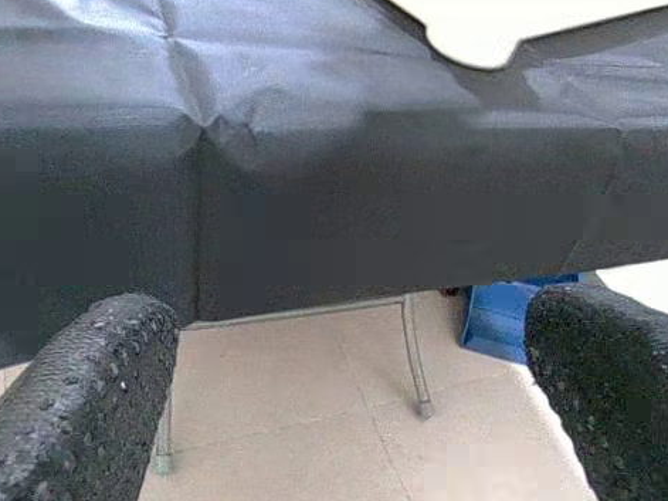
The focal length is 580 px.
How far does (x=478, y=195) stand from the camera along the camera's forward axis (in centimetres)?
29.8

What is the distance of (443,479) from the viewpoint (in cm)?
94.6

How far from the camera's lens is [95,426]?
0.214 ft

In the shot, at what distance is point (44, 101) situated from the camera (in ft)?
0.698

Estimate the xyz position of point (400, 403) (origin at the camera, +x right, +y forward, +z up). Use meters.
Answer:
(0.120, 1.033, -0.277)

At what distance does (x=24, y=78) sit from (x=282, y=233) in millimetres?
122

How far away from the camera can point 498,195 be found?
11.94 inches

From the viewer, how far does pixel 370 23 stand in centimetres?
32.9

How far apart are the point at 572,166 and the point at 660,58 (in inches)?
6.14

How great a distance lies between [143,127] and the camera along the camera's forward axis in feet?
0.719

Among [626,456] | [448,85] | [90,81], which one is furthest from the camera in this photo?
[448,85]

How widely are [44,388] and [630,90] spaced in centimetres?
38.2

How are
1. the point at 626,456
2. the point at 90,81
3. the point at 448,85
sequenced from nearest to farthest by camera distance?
the point at 626,456
the point at 90,81
the point at 448,85

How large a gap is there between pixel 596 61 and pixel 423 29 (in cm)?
12.1

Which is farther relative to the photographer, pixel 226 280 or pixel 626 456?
pixel 226 280

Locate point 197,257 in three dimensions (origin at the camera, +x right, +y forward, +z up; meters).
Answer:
(-0.060, 0.251, -0.003)

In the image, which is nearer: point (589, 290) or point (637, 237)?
point (589, 290)

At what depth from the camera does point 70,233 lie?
22.2 cm

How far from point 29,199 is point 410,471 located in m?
0.859

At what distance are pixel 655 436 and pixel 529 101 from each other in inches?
10.81

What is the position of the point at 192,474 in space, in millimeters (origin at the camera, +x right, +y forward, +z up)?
(-213, 845, -337)

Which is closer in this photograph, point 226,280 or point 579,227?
point 226,280

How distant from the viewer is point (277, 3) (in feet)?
1.059
